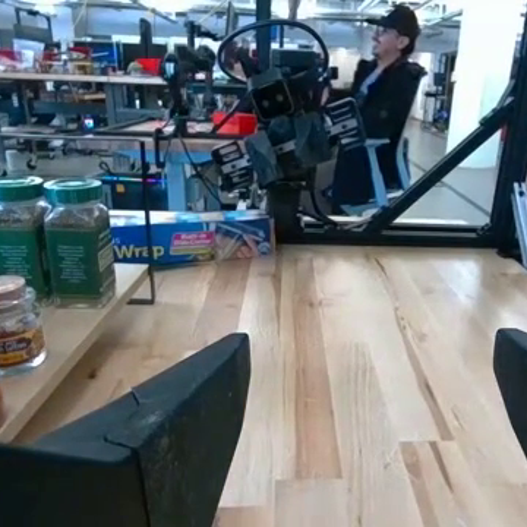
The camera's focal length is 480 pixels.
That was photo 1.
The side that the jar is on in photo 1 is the left.
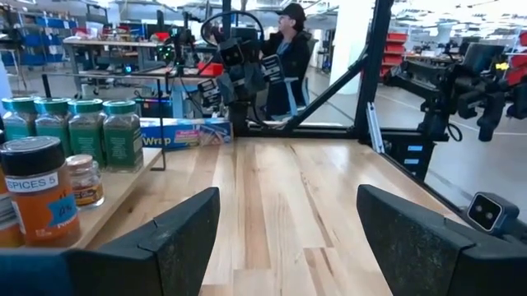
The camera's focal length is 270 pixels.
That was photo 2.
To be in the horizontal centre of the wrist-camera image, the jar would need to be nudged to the right.
